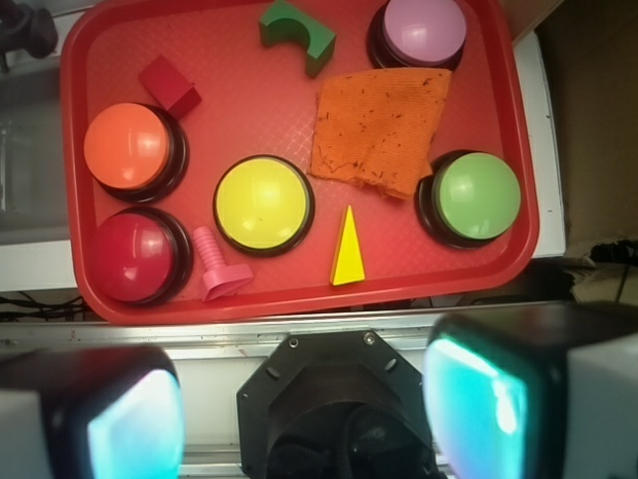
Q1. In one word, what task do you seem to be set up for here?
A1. Manipulation

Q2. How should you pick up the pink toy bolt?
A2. Grip it gently across its shaft and lift it straight up.

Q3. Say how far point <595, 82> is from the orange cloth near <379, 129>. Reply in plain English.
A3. The Euclidean distance from point <595, 82> to the orange cloth near <379, 129> measures 19.8cm.

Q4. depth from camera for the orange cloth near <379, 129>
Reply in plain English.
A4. The orange cloth near <379, 129> has a depth from the camera of 27.7cm.

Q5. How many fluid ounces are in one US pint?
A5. 16 US fluid ounces

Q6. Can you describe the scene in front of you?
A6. I see a red tray holding several round, colourful push buttons with black bases. Among them are an orange cloth, a pink toy bolt and a few small coloured blocks. Parts of my gripper show along the bottom of the view.

